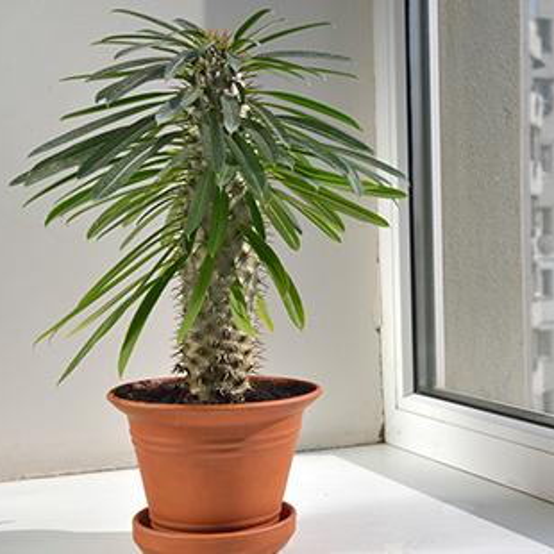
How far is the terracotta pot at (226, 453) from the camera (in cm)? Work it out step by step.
Edge pixels: (106, 396), (320, 396)
Actual span ≈ 21.5 cm
Apparent span = 320 - 106 = 214 px
Focal length ≈ 990 px
Depth = focal length × actual span / apparent span = 990 × 21.5 / 214 = 99.5 cm
